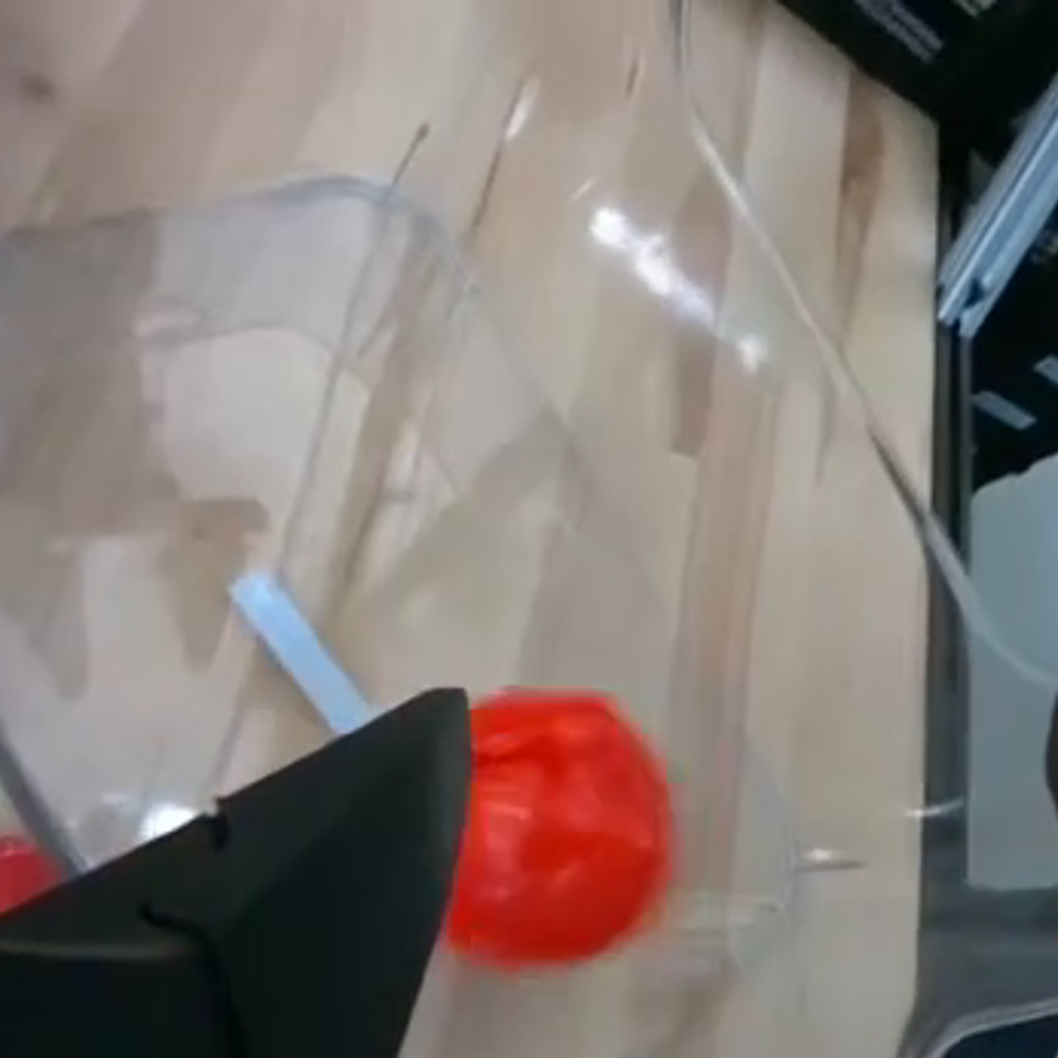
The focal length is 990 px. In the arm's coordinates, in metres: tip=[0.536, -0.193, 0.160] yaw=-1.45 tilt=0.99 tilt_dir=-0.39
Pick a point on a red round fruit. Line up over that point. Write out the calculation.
Red round fruit: at (554, 827)
Spot straight below the gripper: (342, 886)
Error right in the picture ≈ 0.020 m
Error up in the picture ≈ 0.006 m
Picture right, in the arm's axes = (cos(yaw), sin(yaw)) = (cos(-1.45), sin(-1.45)) = (0.121, -0.993)
Picture up, in the arm's axes = (-sin(yaw), cos(yaw)) = (0.993, 0.121)
Move = error right · picture right + error up · picture up = 0.020 · (0.121, -0.993) + 0.006 · (0.993, 0.121) = (0.008, -0.019) m
New position = tip + move = (0.536, -0.193) + (0.008, -0.019) = (0.544, -0.212) m
Length of the move = √(0.008² + (-0.019)²) = 0.021 m
Lined up already (within 0.02 m)? 0.021 ≥ 0.02, so no
